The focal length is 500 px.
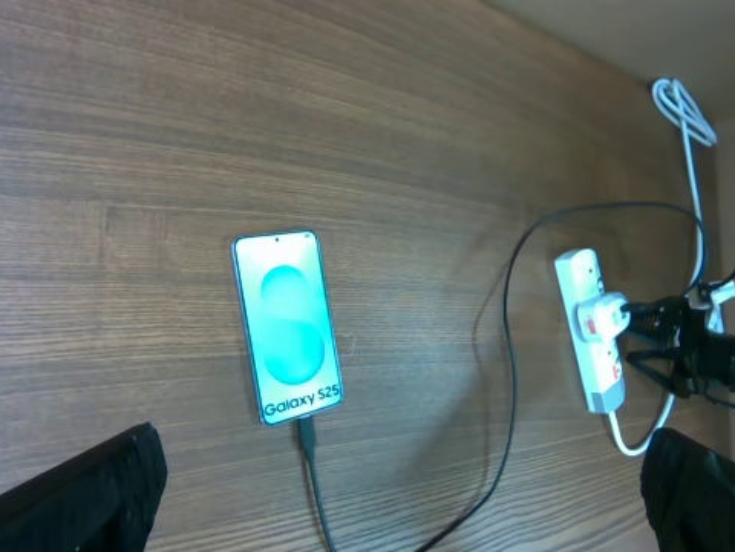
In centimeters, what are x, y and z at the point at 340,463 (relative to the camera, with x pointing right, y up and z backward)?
(-2.1, -15.6, -41.5)

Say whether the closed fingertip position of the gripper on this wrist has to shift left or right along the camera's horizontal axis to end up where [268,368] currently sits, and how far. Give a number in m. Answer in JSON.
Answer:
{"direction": "left", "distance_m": 0.081}

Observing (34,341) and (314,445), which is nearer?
(34,341)

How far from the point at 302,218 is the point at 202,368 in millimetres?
139

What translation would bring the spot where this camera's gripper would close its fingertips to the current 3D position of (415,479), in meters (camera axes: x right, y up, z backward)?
(0.038, -0.153, -0.359)

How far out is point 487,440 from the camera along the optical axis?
0.502 meters

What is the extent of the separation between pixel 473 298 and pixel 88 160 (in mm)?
350

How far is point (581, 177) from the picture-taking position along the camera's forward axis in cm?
61.5

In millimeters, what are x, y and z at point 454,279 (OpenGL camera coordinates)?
(88, -4, -492)

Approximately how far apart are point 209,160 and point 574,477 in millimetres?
527

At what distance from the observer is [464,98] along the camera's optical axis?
51.7cm

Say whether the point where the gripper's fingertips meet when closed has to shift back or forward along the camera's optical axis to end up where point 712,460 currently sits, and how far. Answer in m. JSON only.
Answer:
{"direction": "back", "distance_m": 0.022}

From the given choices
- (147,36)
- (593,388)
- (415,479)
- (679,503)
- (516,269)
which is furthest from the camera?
(593,388)

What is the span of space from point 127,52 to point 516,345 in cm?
43.9

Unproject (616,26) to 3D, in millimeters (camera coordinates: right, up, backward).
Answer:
(311, 311, -591)

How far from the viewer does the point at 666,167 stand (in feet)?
2.410

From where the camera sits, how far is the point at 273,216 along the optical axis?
40.0cm

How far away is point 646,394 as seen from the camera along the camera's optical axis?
2.178 feet

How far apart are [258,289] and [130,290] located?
3.32 inches

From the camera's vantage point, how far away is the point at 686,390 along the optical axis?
1.892 ft

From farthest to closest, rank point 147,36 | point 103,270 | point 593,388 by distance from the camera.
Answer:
point 593,388, point 147,36, point 103,270

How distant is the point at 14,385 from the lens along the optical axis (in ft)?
1.019

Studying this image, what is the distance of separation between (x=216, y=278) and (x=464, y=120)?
30.3cm

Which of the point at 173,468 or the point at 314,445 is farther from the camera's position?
the point at 314,445

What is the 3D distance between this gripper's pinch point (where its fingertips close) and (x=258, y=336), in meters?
0.300

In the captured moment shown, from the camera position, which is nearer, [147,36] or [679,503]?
[679,503]

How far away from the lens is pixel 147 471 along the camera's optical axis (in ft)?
0.305
